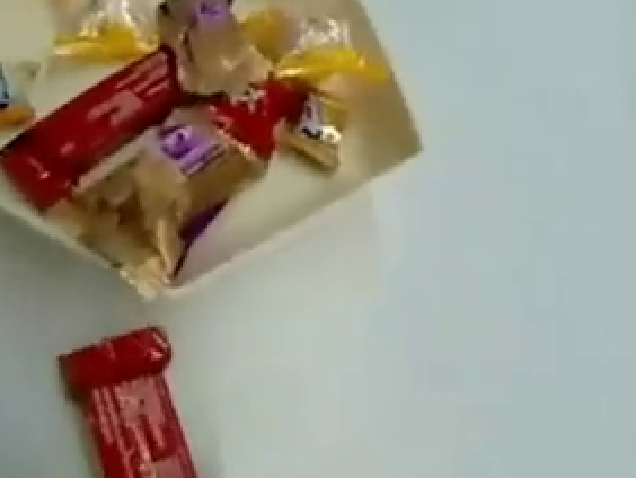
1. In this picture, how far from the camera is the red snack bar near (147, 465)?
about 12.2 cm
2. Please report the distance between the lens and the surface at (307, 147).
about 19.1 cm
3. What is the distance between the camera and the surface at (452, 62)?
about 28.7 cm
4. Please report the distance between the lens and the surface at (192, 476).
about 12.7 cm
5. Could you figure out which of the surface at (341, 305) and the surface at (34, 310) is farther away?
the surface at (341, 305)
6. I need the actual distance from the red snack bar near (147, 465) to the surface at (307, 147), not the on-screen one.
about 13.3 cm
7. distance camera the surface at (134, 16)
about 19.3 cm
8. Say the depth of the surface at (219, 129).
about 17.3 cm
